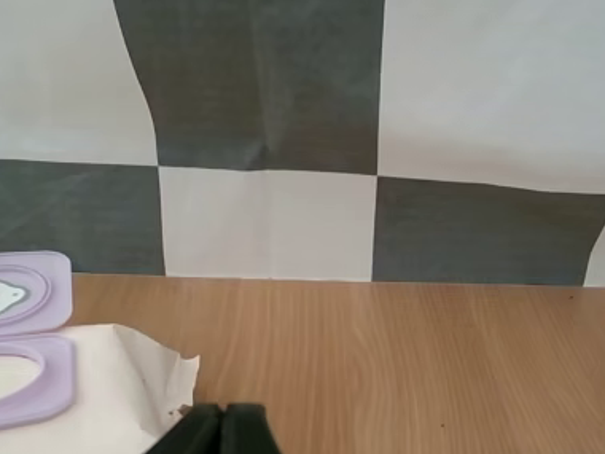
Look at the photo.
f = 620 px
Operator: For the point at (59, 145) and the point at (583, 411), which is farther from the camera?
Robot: point at (59, 145)
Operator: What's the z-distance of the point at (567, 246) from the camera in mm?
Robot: 437
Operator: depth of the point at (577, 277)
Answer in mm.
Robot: 451
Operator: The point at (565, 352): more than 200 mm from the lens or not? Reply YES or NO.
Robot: YES
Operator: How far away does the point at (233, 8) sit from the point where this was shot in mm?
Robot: 357
